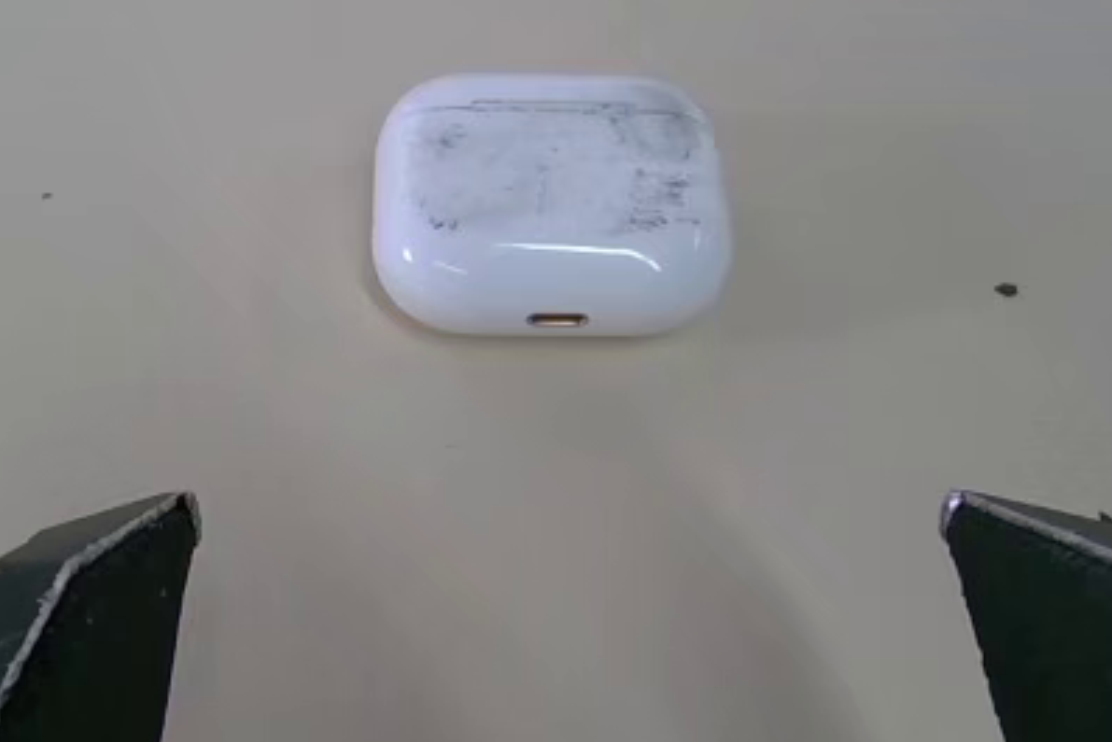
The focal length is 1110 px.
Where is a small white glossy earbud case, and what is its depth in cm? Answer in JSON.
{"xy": [541, 203], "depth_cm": 14.7}
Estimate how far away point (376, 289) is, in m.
0.15
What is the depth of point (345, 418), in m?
0.14
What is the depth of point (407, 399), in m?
0.14
